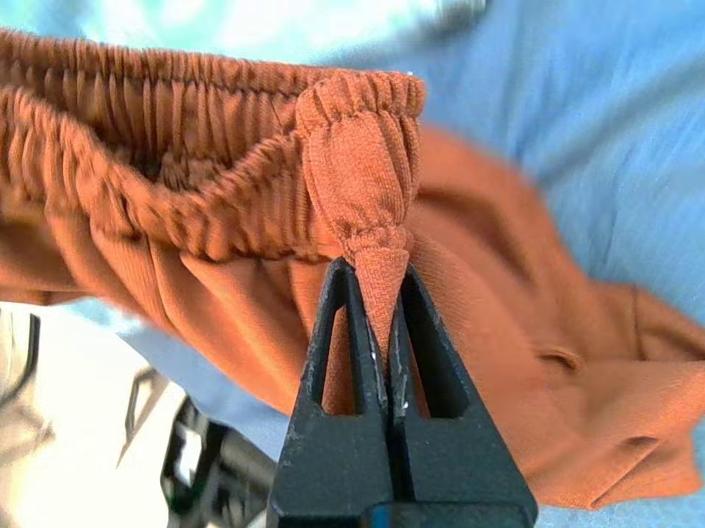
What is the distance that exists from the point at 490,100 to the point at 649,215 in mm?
106

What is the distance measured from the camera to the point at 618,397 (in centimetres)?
22.9

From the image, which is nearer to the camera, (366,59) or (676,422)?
(676,422)

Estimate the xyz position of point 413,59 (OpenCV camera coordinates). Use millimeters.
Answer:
(38, -126, 293)

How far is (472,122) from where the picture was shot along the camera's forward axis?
282 mm

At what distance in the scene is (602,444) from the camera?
0.716 ft

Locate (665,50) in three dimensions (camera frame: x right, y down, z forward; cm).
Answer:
(15.8, -10.8, 24.3)

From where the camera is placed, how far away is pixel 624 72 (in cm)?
24.9

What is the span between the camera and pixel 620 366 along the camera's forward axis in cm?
24.0

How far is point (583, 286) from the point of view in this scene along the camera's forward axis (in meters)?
0.254

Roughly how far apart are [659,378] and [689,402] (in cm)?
1.5

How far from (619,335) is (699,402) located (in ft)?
0.144

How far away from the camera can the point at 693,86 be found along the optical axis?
24.1 centimetres

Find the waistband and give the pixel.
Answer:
(190, 183)

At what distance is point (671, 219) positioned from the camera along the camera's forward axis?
0.251m

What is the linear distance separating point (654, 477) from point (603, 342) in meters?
0.075
